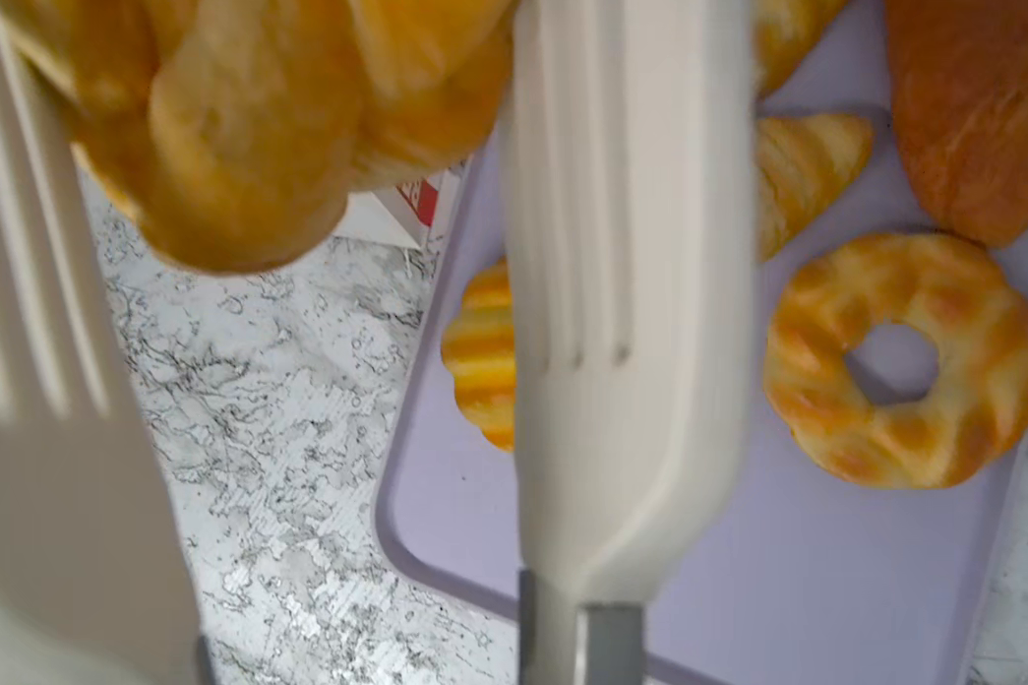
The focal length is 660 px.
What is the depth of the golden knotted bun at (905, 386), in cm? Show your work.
Physical size ≈ 10.1 cm
Edge pixels: (905, 234), (905, 487)
Apparent size = 487 - 234 = 253 px
Depth = focal length * physical size / apparent size = 660 * 10.1 / 253 = 26.3 cm
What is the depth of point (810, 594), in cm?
29.9
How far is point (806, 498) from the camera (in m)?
0.304
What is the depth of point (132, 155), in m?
0.074
